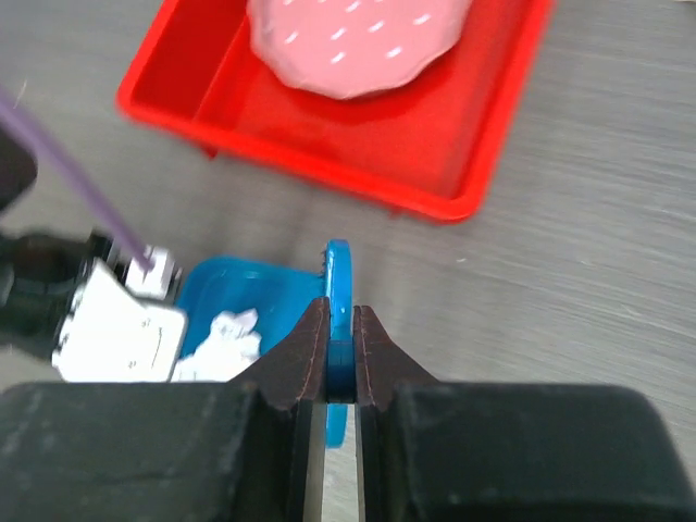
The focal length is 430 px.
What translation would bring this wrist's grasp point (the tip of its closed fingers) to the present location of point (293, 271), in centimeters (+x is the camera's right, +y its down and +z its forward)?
(-4.4, -0.9, 20.4)

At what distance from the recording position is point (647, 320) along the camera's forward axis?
0.32 meters

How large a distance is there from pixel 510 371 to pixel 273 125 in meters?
0.29

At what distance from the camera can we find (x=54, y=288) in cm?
23.6

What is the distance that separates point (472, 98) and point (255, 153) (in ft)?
0.65

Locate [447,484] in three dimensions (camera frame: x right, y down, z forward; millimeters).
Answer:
(7, 16, 30)

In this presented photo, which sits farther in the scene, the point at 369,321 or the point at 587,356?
the point at 587,356

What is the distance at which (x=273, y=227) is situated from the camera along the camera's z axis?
0.37 metres

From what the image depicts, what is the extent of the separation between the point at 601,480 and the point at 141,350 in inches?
8.54

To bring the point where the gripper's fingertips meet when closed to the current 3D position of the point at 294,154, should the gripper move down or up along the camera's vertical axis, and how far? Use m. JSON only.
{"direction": "up", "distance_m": 0.092}

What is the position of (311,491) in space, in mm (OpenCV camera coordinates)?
(-7, 42, 78)

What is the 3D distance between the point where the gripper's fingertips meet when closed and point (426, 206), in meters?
0.15

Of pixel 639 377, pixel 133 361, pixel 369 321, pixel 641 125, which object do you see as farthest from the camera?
pixel 641 125

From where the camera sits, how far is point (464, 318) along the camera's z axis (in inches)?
13.19

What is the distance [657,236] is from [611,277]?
49mm

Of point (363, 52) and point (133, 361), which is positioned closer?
point (133, 361)

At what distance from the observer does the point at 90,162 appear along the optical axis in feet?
1.36

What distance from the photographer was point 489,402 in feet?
0.11

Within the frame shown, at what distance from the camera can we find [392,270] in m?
0.35

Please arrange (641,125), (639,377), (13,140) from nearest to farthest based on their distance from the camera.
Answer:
1. (13,140)
2. (639,377)
3. (641,125)

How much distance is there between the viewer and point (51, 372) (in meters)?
0.37

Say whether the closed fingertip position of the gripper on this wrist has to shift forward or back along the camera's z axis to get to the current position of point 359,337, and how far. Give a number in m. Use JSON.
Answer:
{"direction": "back", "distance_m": 0.043}

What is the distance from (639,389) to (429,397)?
35.1cm

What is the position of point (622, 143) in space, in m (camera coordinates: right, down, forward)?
(0.224, -0.096, 0.345)

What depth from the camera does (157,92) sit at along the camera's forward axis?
0.35 meters
